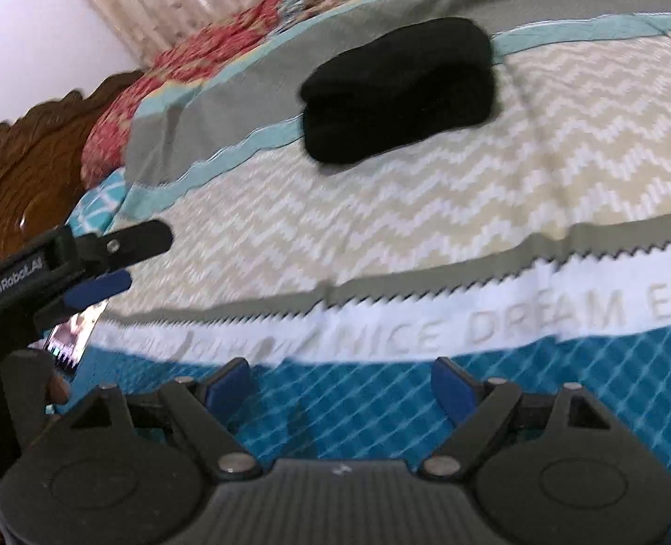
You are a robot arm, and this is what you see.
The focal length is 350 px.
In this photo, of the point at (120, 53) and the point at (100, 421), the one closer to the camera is the point at (100, 421).
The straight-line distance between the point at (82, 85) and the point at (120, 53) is 10.4 inches.
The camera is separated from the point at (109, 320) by 17.3 inches.
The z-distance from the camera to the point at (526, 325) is 5.7 inches.
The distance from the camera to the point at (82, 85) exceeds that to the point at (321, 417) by 32.6 inches.
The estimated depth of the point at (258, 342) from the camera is 9.9 inches.
